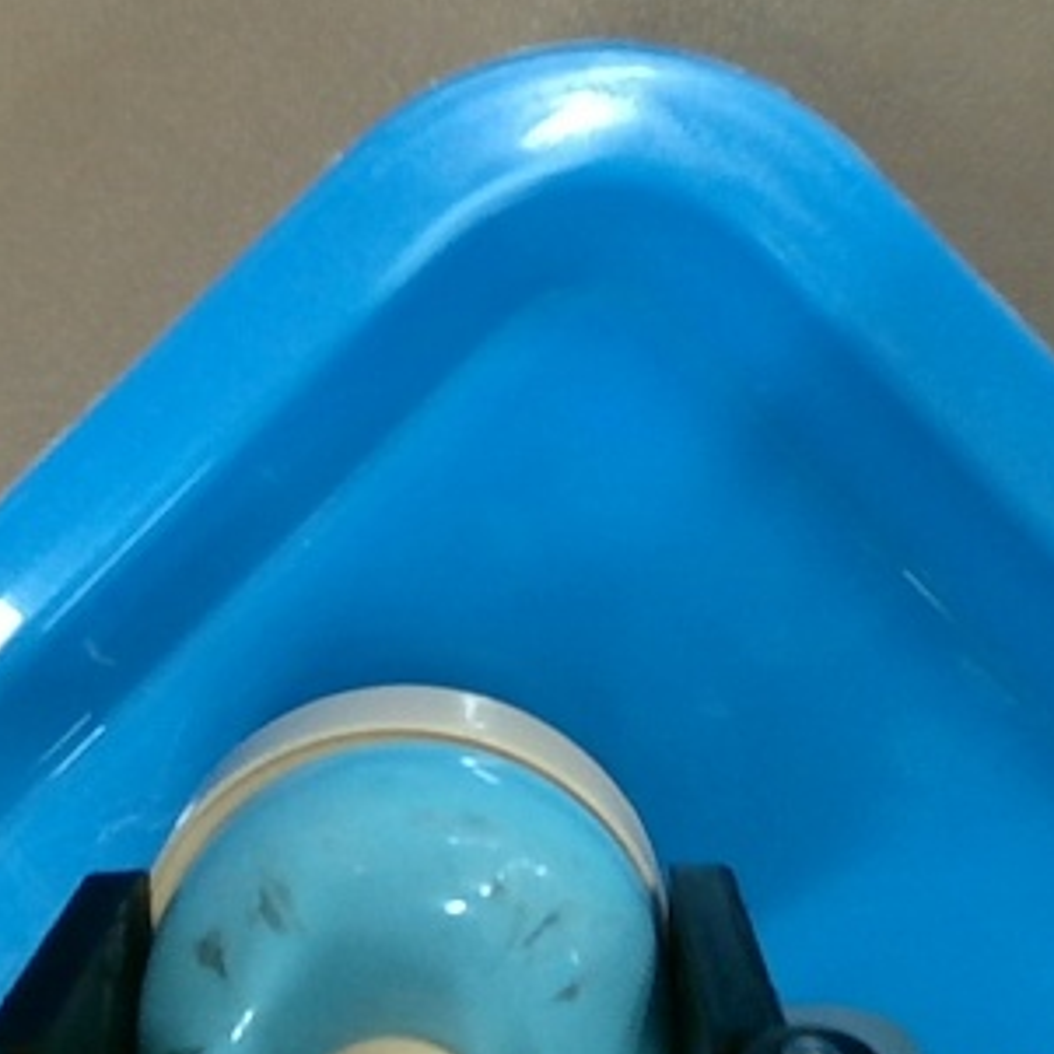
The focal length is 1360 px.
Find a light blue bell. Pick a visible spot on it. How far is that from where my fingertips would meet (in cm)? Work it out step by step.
Where the fingertips would meet: at (405, 926), depth ≈ 16.4 cm
Light blue bell: at (411, 901), depth ≈ 12.9 cm
Forward = object depth - fingertip depth = 12.9 - 16.4 = -3.5 cm
Right of the fingertips ≈ 0.3 cm
Down from the fingertips ≈ -1.5 cm
Total distance = sqrt(forward^2 + right^2 + down^2) = sqrt((-3.5)^2 + 0.3^2 + (-1.5)^2) = 3.8 cm
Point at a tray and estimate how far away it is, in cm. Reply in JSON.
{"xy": [593, 113], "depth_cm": 13.8}
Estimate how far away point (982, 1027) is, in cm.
17.5
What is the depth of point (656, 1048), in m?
0.14
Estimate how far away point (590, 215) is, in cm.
14.8
